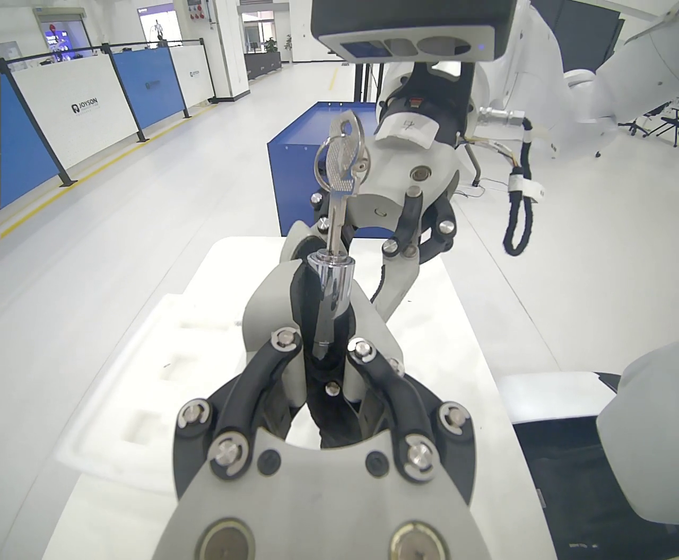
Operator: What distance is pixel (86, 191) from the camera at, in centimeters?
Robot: 245.9 centimeters
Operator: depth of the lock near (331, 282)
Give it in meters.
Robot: 0.105 meters
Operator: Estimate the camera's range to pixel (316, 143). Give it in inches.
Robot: 25.5 inches
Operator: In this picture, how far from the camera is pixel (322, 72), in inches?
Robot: 206.6 inches
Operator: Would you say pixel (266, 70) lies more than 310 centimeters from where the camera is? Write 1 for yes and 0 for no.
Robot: 1
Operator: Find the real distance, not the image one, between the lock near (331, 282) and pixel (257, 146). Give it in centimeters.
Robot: 366.7 centimeters
